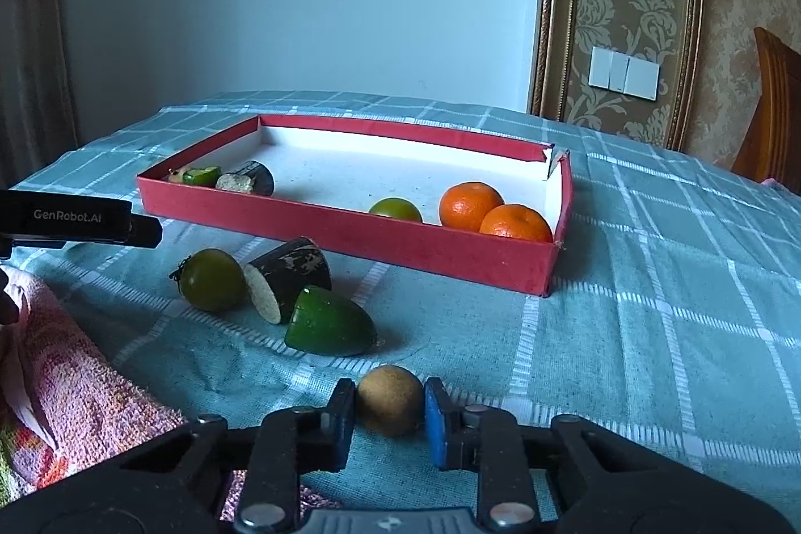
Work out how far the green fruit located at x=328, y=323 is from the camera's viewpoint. Somewhere near 17.8 centimetres.
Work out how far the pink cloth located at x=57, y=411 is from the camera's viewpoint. Somewhere near 13.5 centimetres.
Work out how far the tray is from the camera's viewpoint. Somewhere near 37.1 centimetres.
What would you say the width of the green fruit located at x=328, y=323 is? It measures about 2.6 centimetres.
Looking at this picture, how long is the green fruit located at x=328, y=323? Roughly 3.9 centimetres.
